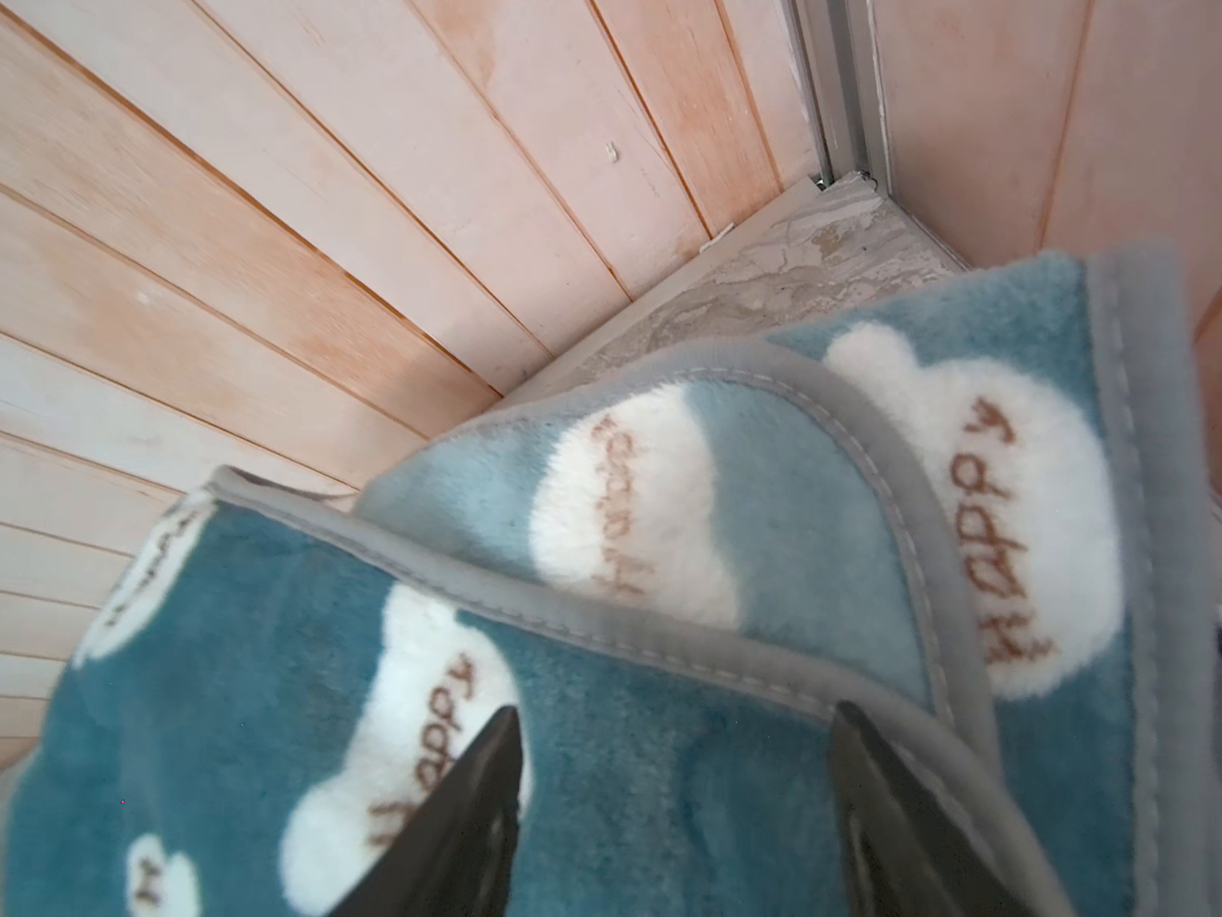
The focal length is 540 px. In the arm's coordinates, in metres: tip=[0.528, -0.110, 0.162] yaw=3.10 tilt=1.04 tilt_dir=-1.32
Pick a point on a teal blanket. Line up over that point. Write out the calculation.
Teal blanket: at (884, 508)
Where the gripper would land: (711, 737)
Offset right in the picture ≈ 0.040 m
Offset up in the picture ≈ 0.037 m
Picture right, in the arm's axes = (cos(yaw), sin(yaw)) = (cos(3.10), sin(3.10)) = (-0.999, 0.042)
Picture up, in the arm's axes = (-sin(yaw), cos(yaw)) = (-0.042, -0.999)
Move = offset right · picture right + offset up · picture up = 0.040 · (-0.999, 0.042) + 0.037 · (-0.042, -0.999) = (-0.042, -0.035) m
Goal = tip + move = (0.528, -0.110) + (-0.042, -0.035) = (0.486, -0.145) m
Length of the move = √((-0.042)² + (-0.035)²) = 0.055 m
Lined up before the move (within 0.02 m)? 0.055 ≥ 0.02, so no
